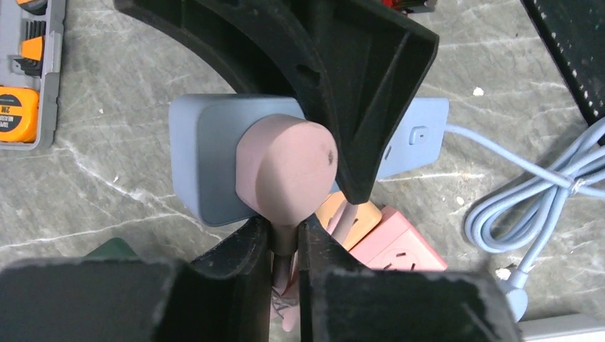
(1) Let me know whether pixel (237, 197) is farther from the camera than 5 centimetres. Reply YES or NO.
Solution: YES
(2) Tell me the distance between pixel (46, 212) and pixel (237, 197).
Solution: Close to 35.5 centimetres.
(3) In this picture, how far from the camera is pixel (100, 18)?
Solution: 33.9 centimetres, roughly.
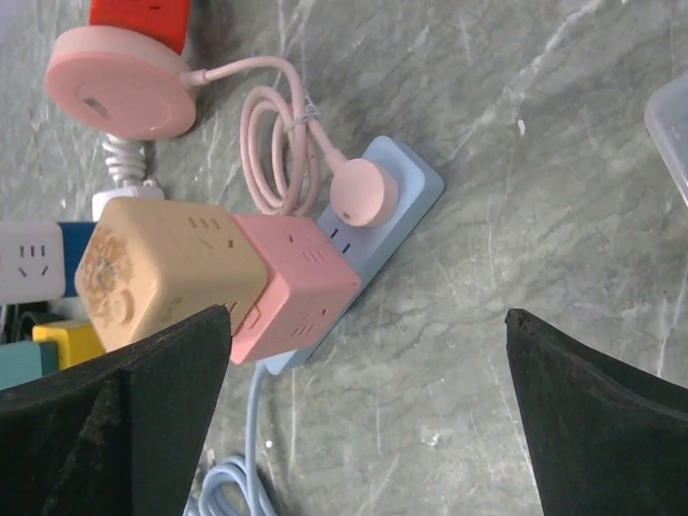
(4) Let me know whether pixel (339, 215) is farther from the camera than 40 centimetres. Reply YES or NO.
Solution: NO
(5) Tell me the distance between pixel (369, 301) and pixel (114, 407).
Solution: Close to 22.1 centimetres.
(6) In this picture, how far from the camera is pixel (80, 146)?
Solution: 54.3 centimetres, roughly.
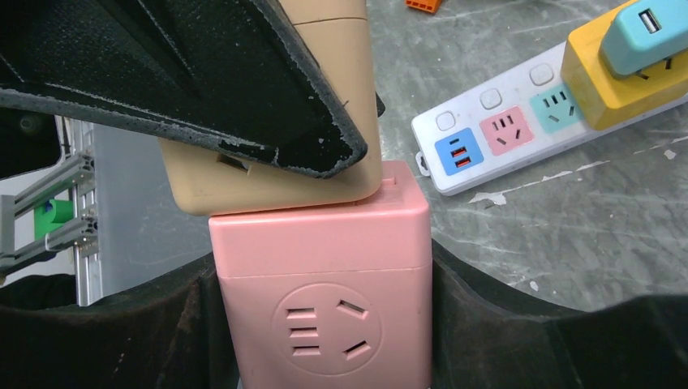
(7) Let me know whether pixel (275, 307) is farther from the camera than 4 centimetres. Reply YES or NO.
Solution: YES
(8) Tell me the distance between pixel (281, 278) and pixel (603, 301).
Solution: Close to 28.9 centimetres.
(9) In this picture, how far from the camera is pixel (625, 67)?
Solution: 19.3 centimetres, roughly.
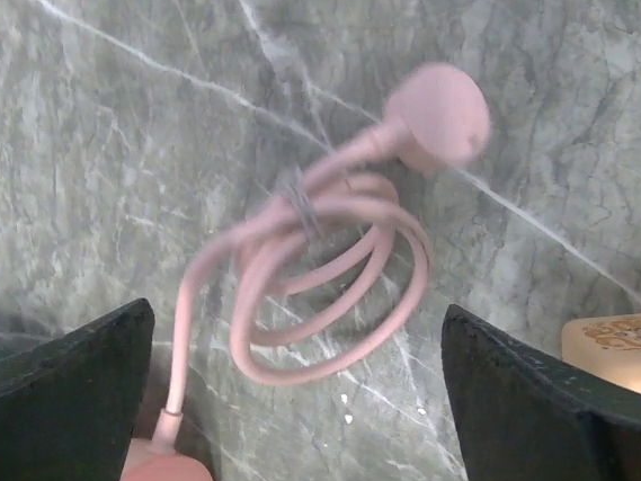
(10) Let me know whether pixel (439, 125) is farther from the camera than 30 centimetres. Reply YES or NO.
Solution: NO
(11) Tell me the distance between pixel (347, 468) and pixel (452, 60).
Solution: Close to 19.6 centimetres.
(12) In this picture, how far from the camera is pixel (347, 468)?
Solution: 23.9 centimetres, roughly.
